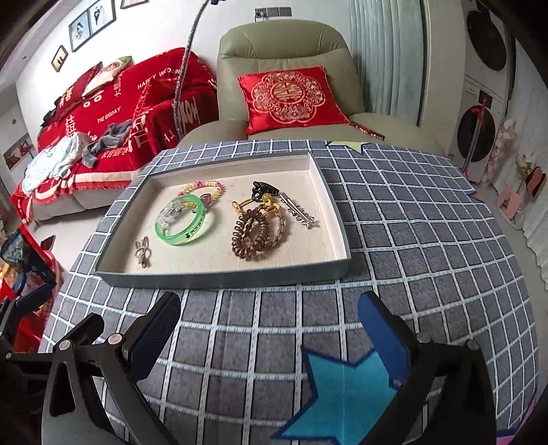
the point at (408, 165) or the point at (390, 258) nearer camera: The point at (390, 258)
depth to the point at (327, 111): 73 centimetres
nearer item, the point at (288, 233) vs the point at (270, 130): The point at (288, 233)
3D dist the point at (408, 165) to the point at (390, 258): 25 centimetres
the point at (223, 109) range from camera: 95 centimetres
